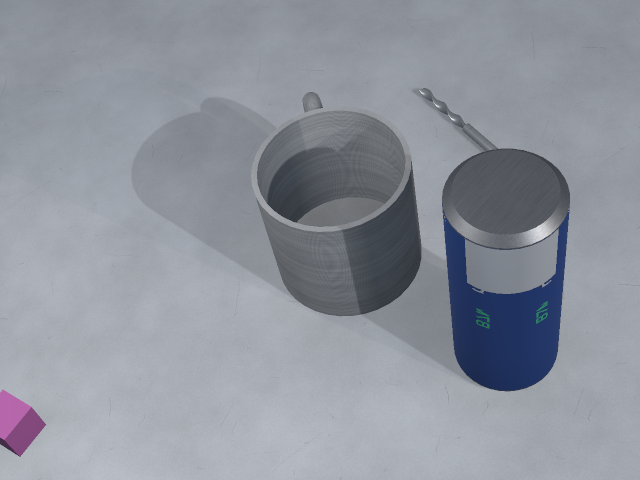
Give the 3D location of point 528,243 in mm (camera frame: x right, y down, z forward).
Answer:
(84, 1, 416)

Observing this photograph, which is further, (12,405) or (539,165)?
(12,405)

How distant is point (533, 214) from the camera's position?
1.376 ft

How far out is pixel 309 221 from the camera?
59.8 centimetres

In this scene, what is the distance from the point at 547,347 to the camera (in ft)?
1.626

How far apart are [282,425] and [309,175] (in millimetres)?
142

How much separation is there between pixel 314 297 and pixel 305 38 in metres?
0.218

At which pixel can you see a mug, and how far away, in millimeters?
[336, 189], 598 millimeters

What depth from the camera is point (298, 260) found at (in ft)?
1.734

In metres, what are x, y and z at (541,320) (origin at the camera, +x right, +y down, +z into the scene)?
(0.101, 0.037, 0.469)

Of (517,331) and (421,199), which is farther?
(421,199)

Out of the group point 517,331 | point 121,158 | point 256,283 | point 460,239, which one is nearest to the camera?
point 460,239

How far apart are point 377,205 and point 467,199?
0.172 m

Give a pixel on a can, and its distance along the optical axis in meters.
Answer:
(506, 265), 0.426 meters

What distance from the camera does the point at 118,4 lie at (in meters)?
0.744

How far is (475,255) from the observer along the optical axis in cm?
42.8

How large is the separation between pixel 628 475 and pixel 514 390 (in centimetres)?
6.7

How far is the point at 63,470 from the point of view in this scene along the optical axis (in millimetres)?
533

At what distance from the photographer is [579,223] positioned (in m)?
0.575
